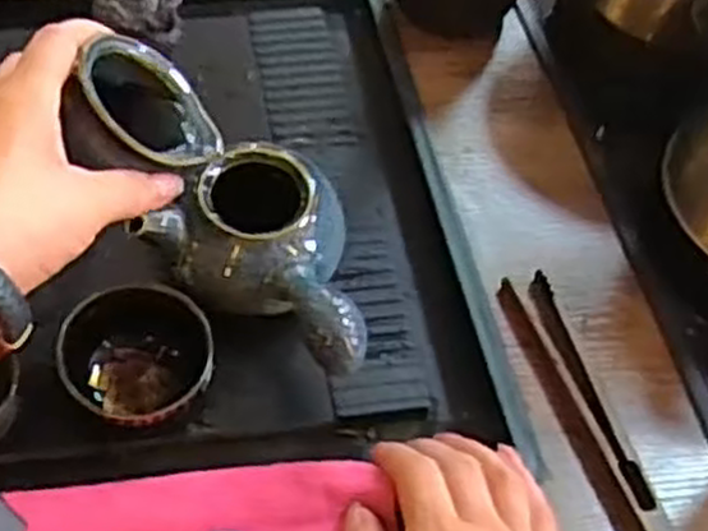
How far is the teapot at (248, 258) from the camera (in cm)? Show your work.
Edge pixels: (187, 177), (364, 358)
Physical size: about 12.9 cm
Size in the image = sqrt((364 - 187)^2 + (358 - 177)^2) = 253 px
Focal length: about 980 px
Distance = focal length * physical size / size in the image = 980 * 12.9 / 253 = 50.0 cm
